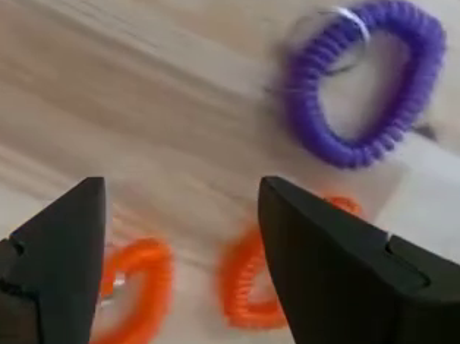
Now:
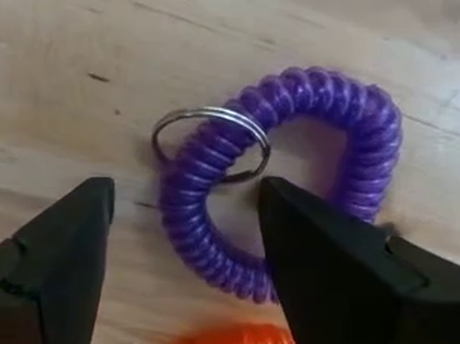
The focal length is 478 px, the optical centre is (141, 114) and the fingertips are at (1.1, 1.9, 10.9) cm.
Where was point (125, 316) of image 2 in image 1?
[235, 185]
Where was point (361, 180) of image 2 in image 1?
[415, 81]
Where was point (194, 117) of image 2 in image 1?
[313, 25]
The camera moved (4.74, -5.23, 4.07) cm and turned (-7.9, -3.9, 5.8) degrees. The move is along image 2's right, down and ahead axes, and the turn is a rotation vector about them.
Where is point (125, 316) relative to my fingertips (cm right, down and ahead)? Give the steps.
In image 1: (235, 185)
Lens distortion: small
Without the rotation = (235, 185) rotated by (7.9, 3.9, -5.8) degrees = (272, 108)
Disparity in y = 108 - 316 = -208 px
Pixels from centre = 108 - 114 = -6 px
Depth = (focal length × move down - pixels from centre × move ahead) / disparity = (478 × (-5.23) - (-6) × 4.07) / (-208) = (-2499.94 - (-24.42)) / (-208) = -2475.52 / (-208) = 11.9 cm
Right of the camera = (x - centre x) × depth / focal length = (125 - 141) × 11.9 / 478 = -0.4 cm
Down from the camera = (y - centre y) × depth / focal length = (316 - 114) × 11.9 / 478 = 5.0 cm
From the fingertips = (right, down, depth) - fingertips = (-0.4, 5.0, 11.9) - (1.1, 1.9, 10.9) = (-1.5, 3.1, 1.0) cm
If I closed now, would that point be between the fingertips? no
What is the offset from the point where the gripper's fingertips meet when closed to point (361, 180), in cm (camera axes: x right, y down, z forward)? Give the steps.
In image 1: (415, 81)
Lens distortion: small
Without the rotation = (415, 81) rotated by (7.9, 3.9, -5.8) degrees = (459, -21)
Disparity in y = -21 - 180 = -201 px
Pixels from centre = -21 - 114 = -135 px
Depth = (focal length × move down - pixels from centre × move ahead) / disparity = (478 × (-5.23) - (-135) × 4.07) / (-201) = (-2499.94 - (-549.45)) / (-201) = -1950.49 / (-201) = 9.7 cm
Right of the camera = (x - centre x) × depth / focal length = (361 - 141) × 9.7 / 478 = 4.5 cm
Down from the camera = (y - centre y) × depth / focal length = (180 - 114) × 9.7 / 478 = 1.3 cm
From the fingertips = (right, down, depth) - fingertips = (4.5, 1.3, 9.7) - (1.1, 1.9, 10.9) = (3.4, -0.6, -1.2) cm
If I closed now, would that point be between the fingertips? maybe
